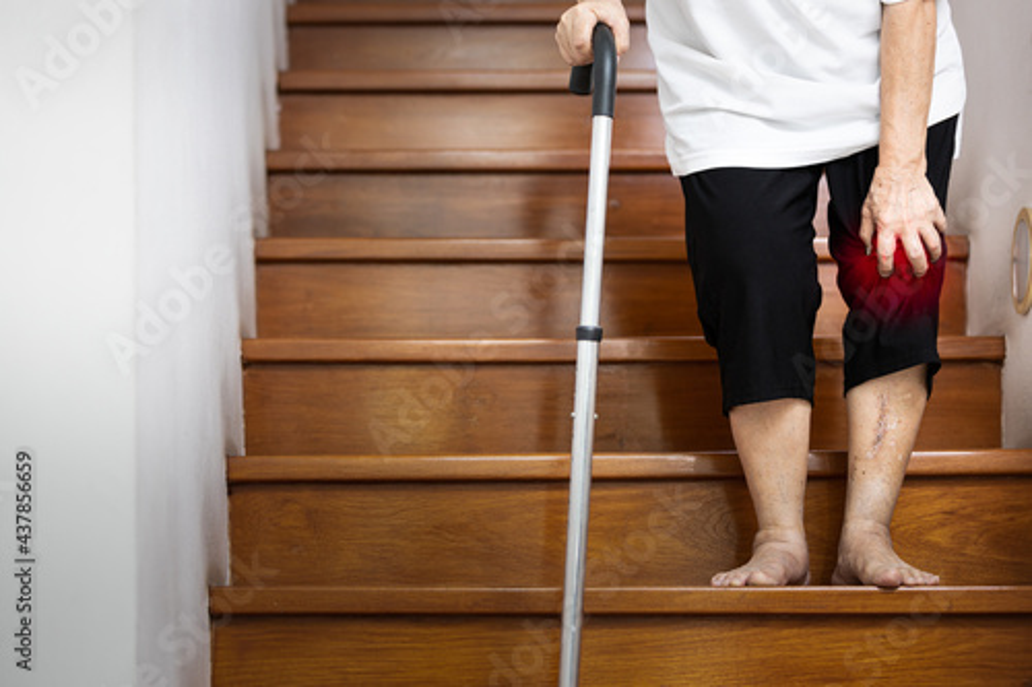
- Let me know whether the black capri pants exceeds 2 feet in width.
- nope
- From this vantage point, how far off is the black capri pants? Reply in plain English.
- Around 8.3 feet.
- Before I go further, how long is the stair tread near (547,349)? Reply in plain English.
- 3.7 feet, roughly.
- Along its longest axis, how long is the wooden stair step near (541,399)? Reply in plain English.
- Approximately 3.7 feet.
